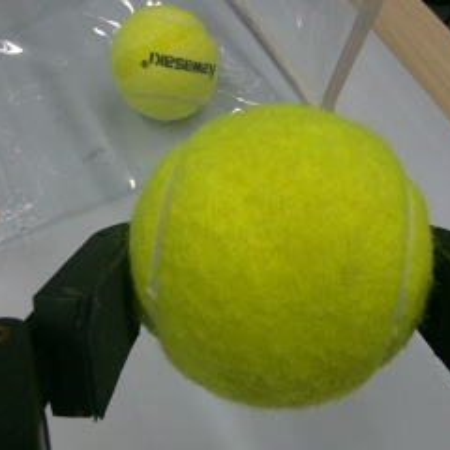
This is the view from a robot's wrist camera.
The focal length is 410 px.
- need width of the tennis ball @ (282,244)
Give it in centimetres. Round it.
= 6
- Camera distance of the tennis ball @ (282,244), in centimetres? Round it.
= 7
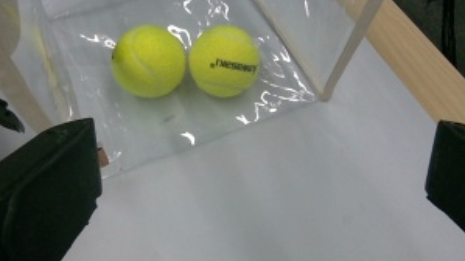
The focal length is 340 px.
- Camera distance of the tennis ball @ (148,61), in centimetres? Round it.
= 28
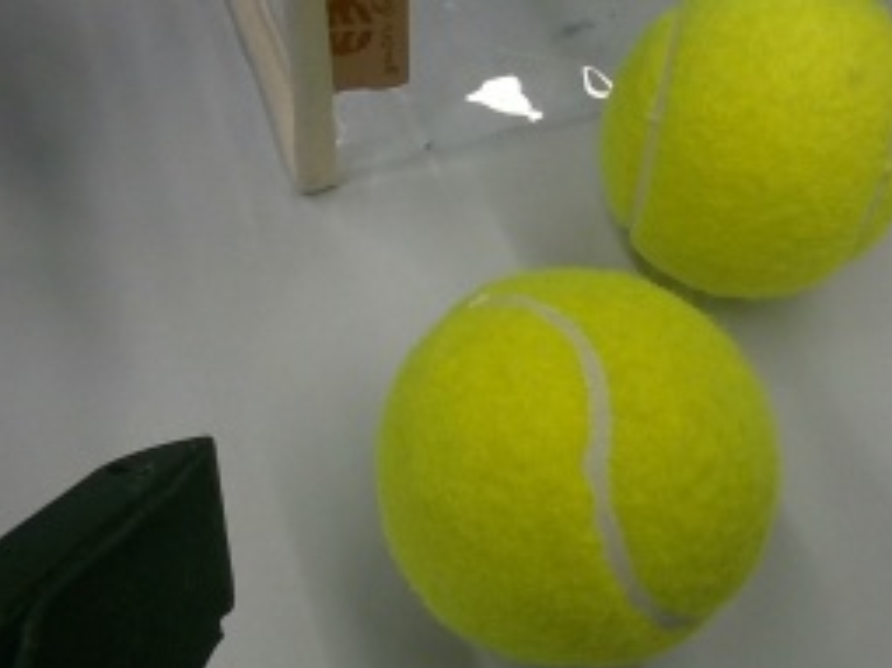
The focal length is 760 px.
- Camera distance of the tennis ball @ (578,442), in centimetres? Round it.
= 10
